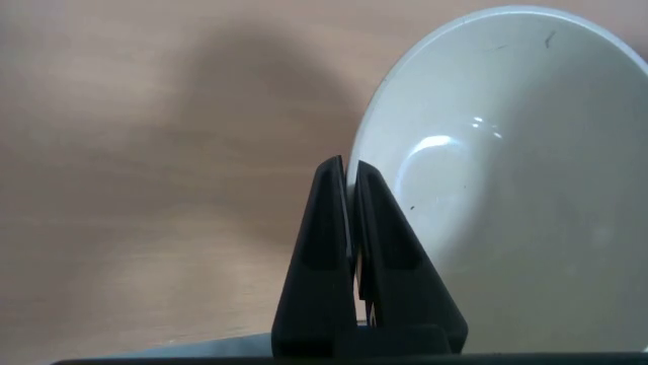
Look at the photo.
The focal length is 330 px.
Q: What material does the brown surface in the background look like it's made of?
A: Wood
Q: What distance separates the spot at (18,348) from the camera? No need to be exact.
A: approximately 12 centimetres
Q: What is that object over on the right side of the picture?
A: It looks like a shiny white bowl or similar round dish.
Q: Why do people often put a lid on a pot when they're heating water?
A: A lid traps heat and steam, so the water boils faster.
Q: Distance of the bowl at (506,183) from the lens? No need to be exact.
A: approximately 16 centimetres
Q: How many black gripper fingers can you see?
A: Two
